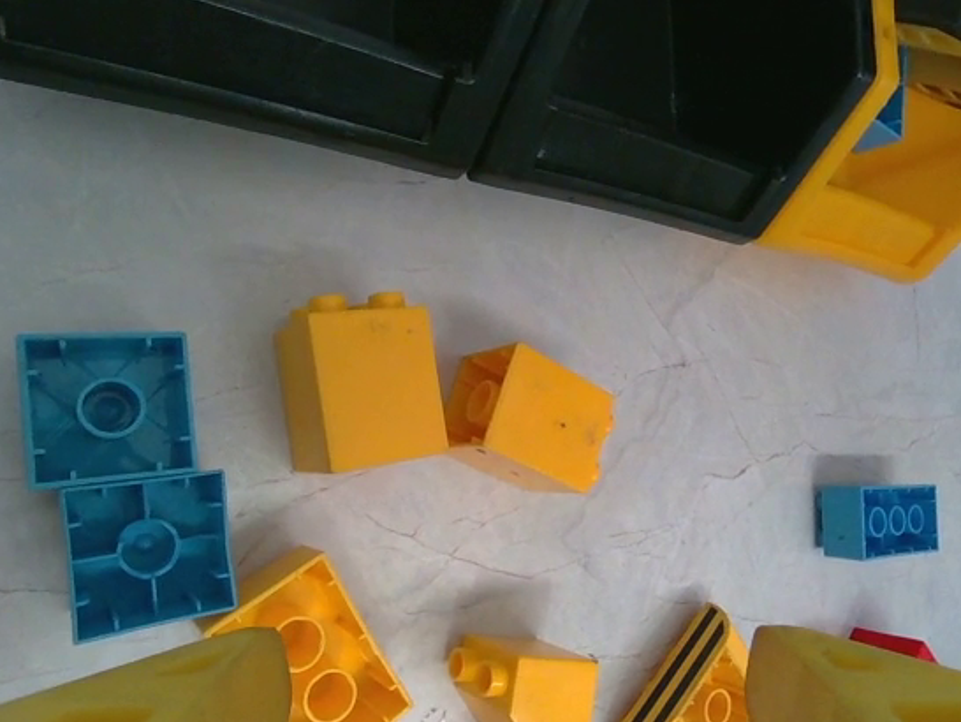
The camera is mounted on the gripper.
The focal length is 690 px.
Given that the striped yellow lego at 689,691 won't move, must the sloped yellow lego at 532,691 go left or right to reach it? right
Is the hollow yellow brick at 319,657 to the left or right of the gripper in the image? left
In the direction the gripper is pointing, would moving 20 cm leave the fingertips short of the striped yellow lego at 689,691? no
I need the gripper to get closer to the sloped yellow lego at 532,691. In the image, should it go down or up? down
